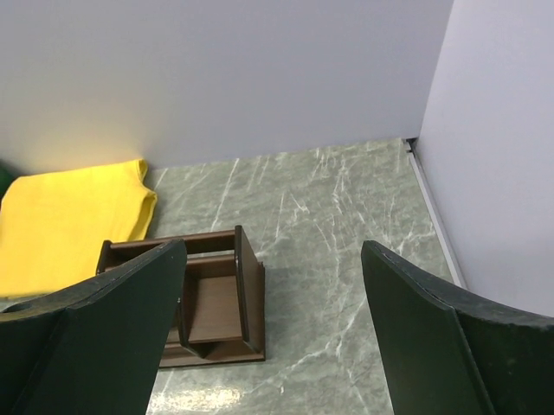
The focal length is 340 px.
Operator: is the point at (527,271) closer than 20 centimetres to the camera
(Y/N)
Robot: N
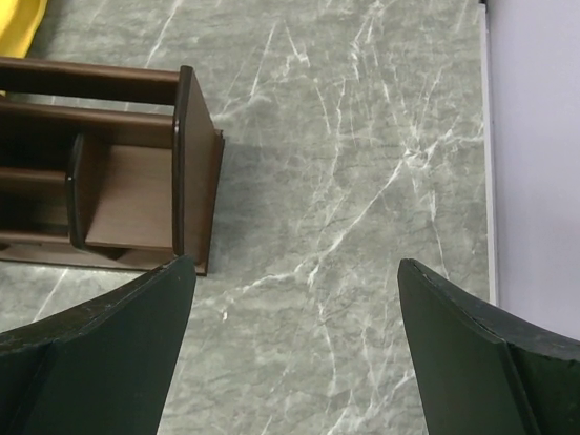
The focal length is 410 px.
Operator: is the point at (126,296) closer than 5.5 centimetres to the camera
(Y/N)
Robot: N
